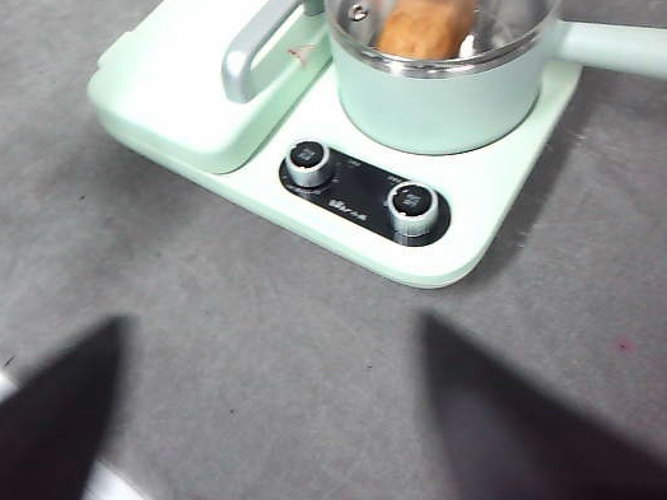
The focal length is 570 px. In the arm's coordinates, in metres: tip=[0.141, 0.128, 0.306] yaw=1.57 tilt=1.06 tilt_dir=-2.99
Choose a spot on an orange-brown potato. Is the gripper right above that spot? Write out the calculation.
Orange-brown potato: at (428, 20)
Going straight down, the gripper lands: below the image
Gap right in the image ≈ 0.073 m
Gap up in the image ≈ 0.279 m
Image right, in the arm's axes = (cos(yaw), sin(yaw)) = (cos(1.57), sin(1.57)) = (0.001, 1.000)
Image up, in the arm's axes = (-sin(yaw), cos(yaw)) = (-1.000, 0.001)
Move = gap right · image right + gap up · image up = 0.073 · (0.001, 1.000) + 0.279 · (-1.000, 0.001) = (-0.279, 0.073) m
Target = tip + move = (0.141, 0.128) + (-0.279, 0.073) = (-0.138, 0.201) m
Distance to move = √((-0.279)² + 0.073²) = 0.288 m
Lined up (within 0.02 m)? 0.288 ≥ 0.02, so no
